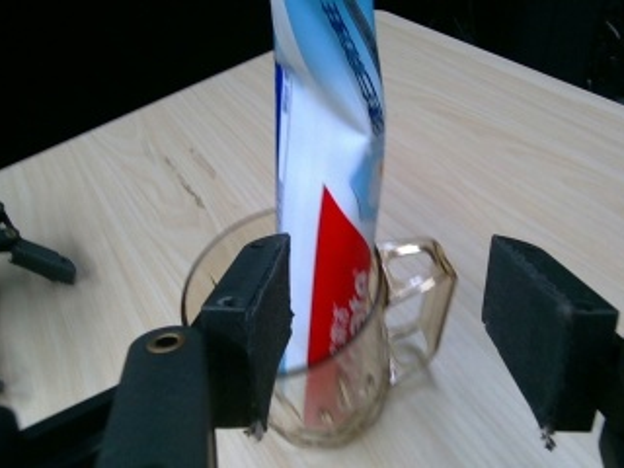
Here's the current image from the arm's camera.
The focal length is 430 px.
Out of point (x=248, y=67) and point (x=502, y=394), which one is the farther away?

point (x=248, y=67)

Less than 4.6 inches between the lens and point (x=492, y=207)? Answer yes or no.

No

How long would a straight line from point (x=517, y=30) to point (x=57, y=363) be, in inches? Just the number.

54.8

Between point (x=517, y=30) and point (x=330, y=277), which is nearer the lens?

point (x=330, y=277)

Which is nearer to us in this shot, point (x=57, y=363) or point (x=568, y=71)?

point (x=57, y=363)

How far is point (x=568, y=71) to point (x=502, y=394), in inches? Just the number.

49.9

